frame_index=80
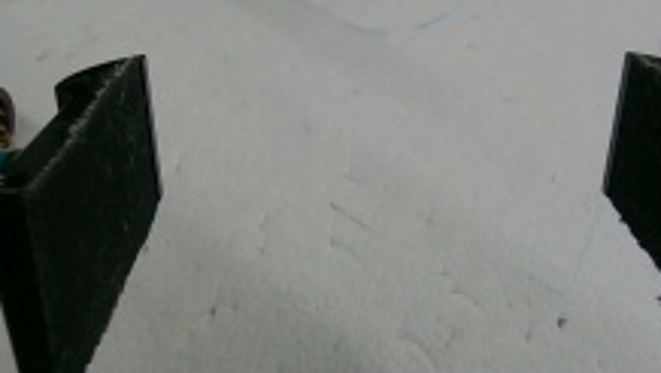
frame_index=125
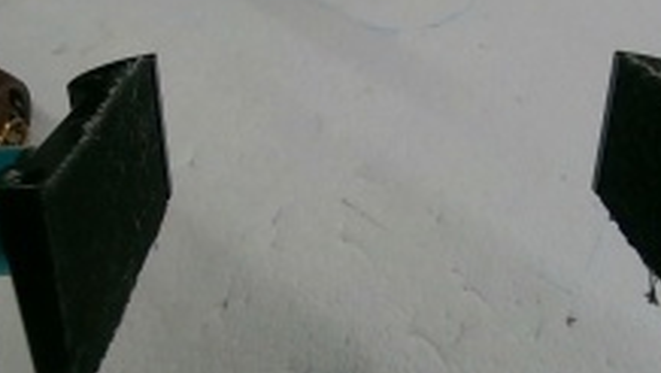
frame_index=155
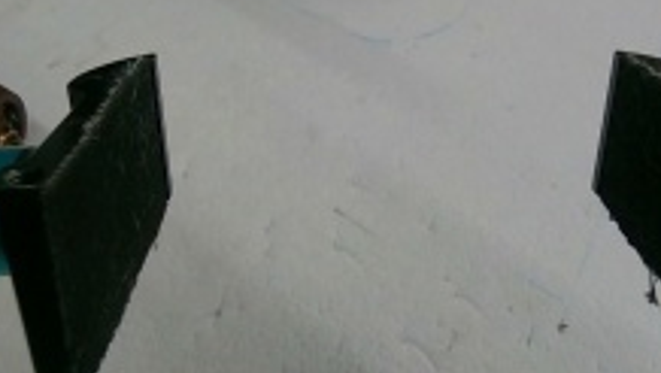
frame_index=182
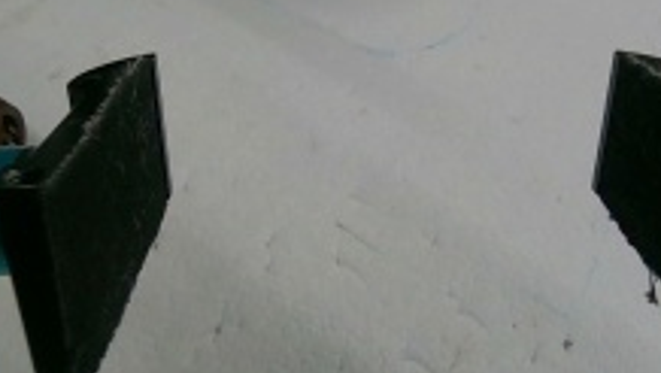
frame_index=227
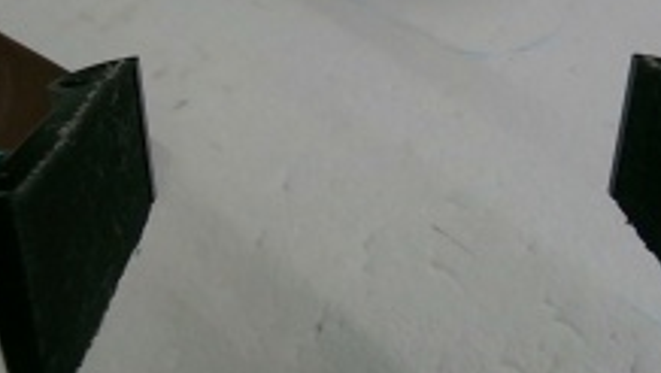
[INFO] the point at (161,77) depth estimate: 20.4 cm
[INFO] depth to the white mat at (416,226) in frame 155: 18.3 cm
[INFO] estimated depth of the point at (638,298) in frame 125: 17.8 cm
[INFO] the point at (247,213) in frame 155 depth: 17.8 cm
